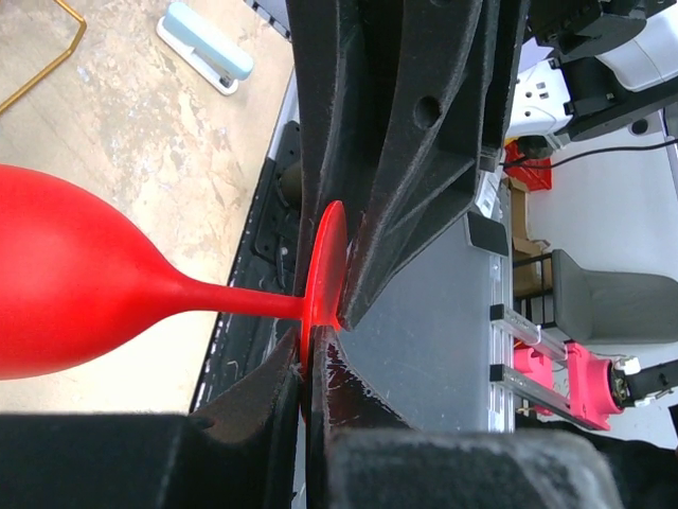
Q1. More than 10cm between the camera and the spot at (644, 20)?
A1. yes

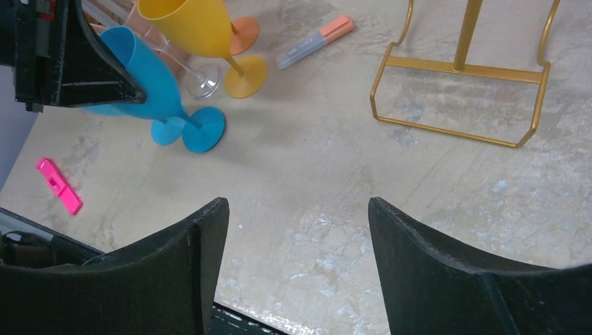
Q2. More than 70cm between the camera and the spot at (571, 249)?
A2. no

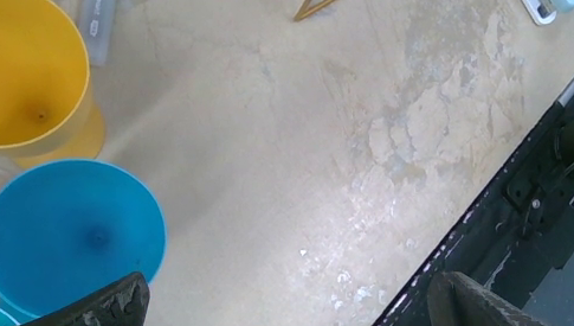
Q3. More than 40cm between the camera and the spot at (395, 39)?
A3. yes

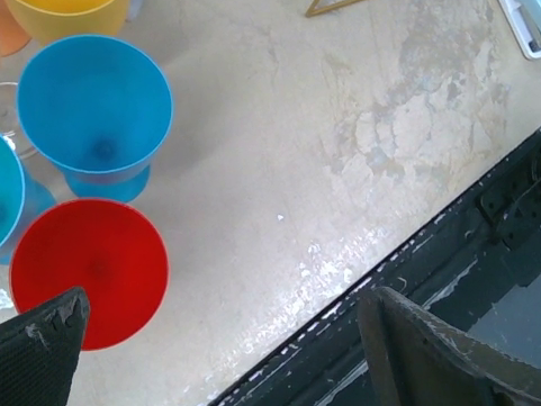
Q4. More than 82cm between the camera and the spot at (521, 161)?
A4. no

